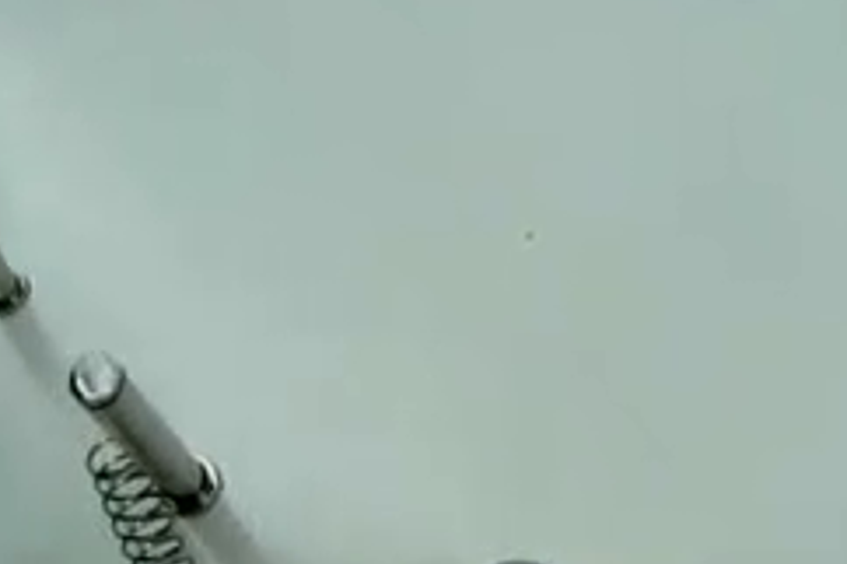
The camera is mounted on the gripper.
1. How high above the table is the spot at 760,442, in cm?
0.0 cm
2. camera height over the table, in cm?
17.0 cm
